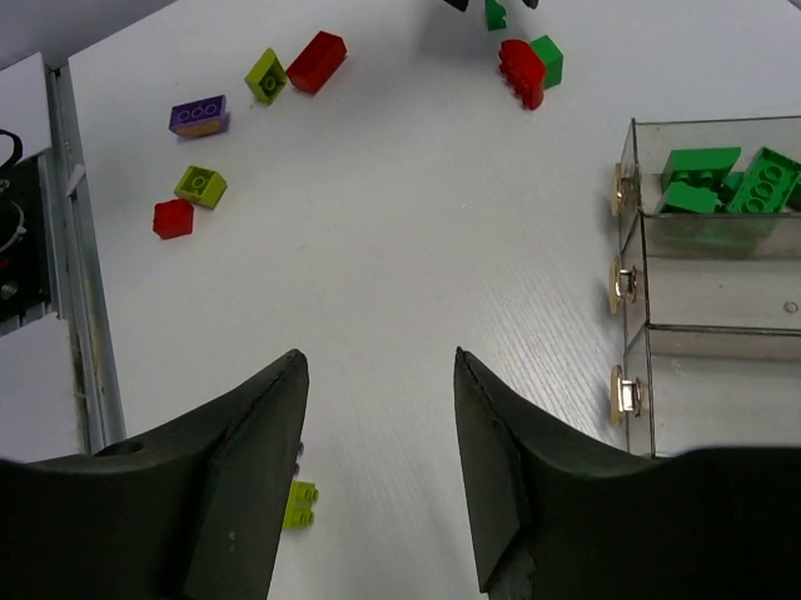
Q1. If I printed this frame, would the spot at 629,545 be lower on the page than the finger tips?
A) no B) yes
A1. B

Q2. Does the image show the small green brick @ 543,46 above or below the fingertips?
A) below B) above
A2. B

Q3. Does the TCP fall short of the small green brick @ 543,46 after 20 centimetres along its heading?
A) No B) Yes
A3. B

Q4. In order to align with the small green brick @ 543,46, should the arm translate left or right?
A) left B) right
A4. B

